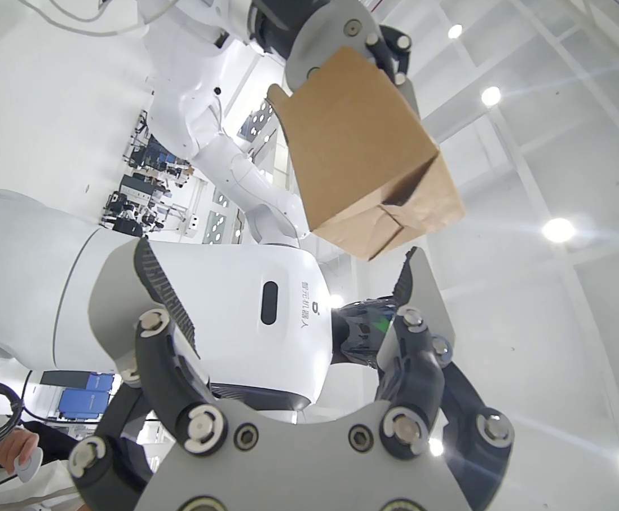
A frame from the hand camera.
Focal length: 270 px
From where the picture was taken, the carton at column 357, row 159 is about 15.1 centimetres away.
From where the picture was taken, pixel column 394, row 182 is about 14.0 centimetres away.
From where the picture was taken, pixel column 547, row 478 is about 297.8 centimetres away.
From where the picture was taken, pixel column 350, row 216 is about 15.9 centimetres away.
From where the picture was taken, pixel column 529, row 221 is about 358.1 centimetres away.
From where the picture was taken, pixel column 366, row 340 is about 57.8 centimetres away.
